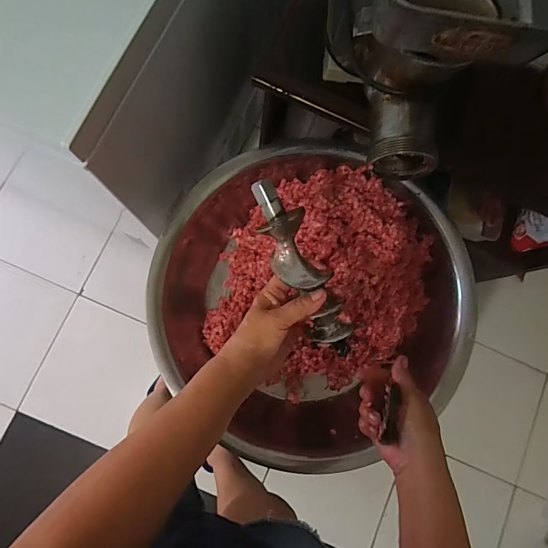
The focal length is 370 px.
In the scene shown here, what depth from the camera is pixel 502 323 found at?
4.537 feet

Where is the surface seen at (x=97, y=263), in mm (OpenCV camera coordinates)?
(-577, -35, 1203)

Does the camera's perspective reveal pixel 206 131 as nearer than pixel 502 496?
Yes

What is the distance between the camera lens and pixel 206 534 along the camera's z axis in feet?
1.369

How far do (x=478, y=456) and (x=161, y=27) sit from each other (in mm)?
1656

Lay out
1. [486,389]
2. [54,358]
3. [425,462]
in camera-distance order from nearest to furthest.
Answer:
[425,462] → [54,358] → [486,389]

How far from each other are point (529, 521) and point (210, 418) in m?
1.445

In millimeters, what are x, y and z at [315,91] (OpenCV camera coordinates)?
(67, -295, 596)

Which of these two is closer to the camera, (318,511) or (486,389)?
(318,511)

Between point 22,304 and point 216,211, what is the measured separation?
815 mm

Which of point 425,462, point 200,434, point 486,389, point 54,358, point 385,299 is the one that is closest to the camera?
point 200,434

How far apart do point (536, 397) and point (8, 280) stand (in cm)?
184.3

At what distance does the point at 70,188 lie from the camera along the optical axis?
3.902ft

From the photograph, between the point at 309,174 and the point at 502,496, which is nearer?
the point at 309,174

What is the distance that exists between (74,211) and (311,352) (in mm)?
930

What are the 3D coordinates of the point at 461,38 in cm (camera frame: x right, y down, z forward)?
(16.1, -20.4, 31.8)

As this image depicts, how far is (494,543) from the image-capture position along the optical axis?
1.206m

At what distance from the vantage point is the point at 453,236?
2.359 ft

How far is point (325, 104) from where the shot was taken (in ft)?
1.967

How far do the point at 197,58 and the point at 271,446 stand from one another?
938 mm

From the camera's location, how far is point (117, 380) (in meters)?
1.193

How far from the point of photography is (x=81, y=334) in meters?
1.175

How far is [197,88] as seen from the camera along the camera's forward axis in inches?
37.31
